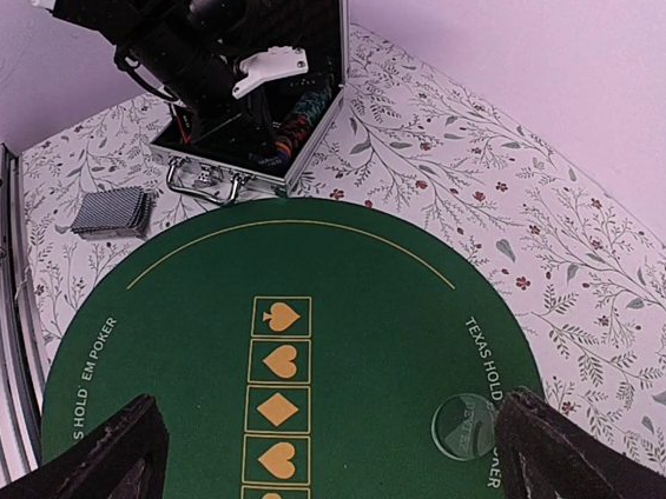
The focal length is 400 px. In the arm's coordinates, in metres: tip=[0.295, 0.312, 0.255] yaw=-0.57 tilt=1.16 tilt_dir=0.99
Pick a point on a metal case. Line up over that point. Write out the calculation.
Metal case: at (218, 181)
Spot straight below the gripper: (333, 476)
Error right in the picture: about -0.133 m
Error up in the picture: about 0.332 m
Picture right, in the arm's axes = (cos(yaw), sin(yaw)) = (cos(-0.57), sin(-0.57)) = (0.842, -0.540)
Picture up, in the arm's axes = (-sin(yaw), cos(yaw)) = (0.540, 0.842)
Move = error right * picture right + error up * picture up = -0.133 * (0.842, -0.540) + 0.332 * (0.540, 0.842) = (0.067, 0.351) m
Target = tip + move = (0.295, 0.312) + (0.067, 0.351) = (0.362, 0.663) m
Distance to move = sqrt(0.067^2 + 0.351^2) = 0.357 m
Lined up before the move (within 0.02 m)? 0.357 >= 0.02, so no
